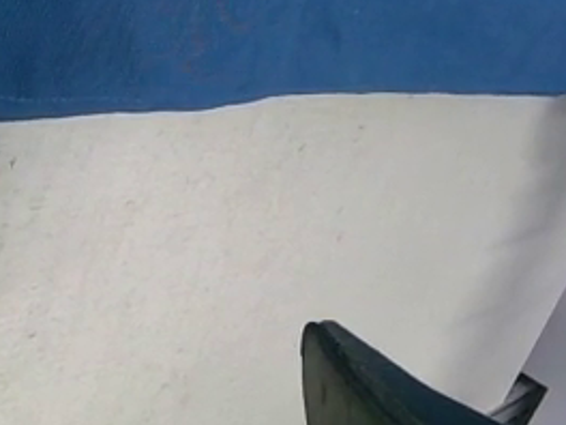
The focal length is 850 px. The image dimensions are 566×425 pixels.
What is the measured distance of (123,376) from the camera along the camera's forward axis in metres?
0.30

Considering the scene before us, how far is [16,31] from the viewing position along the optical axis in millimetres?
163

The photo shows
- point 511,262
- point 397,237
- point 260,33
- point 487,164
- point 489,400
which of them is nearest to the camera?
point 260,33

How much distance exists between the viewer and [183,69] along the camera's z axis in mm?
201

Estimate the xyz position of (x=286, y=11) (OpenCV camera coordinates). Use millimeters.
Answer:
(0, -51, 217)

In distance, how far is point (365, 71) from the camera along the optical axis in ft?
0.85

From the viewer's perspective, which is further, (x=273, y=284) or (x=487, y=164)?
(x=487, y=164)

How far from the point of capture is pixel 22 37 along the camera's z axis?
0.542 ft

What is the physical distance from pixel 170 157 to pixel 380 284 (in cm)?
20.1

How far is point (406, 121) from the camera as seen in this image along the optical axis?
0.37 meters

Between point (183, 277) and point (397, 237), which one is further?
point (397, 237)

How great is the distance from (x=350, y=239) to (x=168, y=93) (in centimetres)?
19.9

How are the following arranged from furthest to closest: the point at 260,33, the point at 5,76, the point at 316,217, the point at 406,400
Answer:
the point at 316,217, the point at 260,33, the point at 5,76, the point at 406,400

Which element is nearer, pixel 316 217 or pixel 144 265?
pixel 144 265

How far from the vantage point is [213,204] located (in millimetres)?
295

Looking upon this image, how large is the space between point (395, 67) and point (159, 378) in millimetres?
147

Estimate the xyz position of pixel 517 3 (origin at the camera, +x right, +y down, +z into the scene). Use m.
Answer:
(0.080, -0.072, 0.310)

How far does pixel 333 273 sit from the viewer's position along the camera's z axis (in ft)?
1.29

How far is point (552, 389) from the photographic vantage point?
831 millimetres

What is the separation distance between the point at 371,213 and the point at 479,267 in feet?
0.57

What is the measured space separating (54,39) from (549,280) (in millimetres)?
576

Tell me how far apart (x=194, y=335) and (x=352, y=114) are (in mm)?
105

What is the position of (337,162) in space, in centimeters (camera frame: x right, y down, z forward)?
(2.1, -2.0, 34.4)
